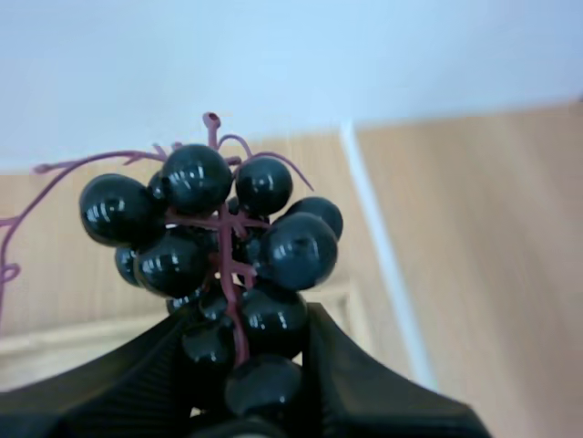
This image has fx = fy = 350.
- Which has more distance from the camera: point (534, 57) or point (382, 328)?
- point (534, 57)
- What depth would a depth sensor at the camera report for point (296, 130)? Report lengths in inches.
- 9.6 inches
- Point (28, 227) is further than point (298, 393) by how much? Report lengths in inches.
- 5.2 inches
